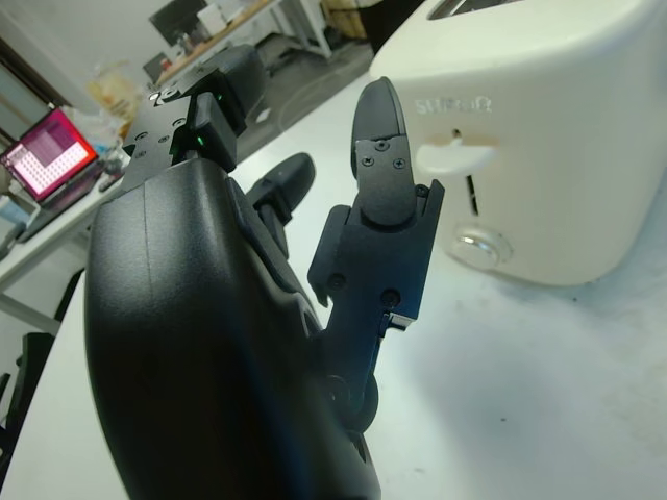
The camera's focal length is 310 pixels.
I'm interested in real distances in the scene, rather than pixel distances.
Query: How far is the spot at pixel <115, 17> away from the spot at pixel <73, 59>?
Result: ~681 millimetres
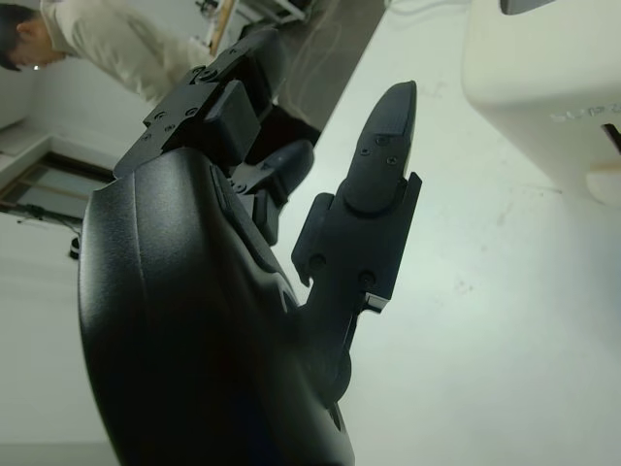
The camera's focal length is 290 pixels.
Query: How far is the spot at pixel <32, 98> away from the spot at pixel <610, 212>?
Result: ~4921 millimetres
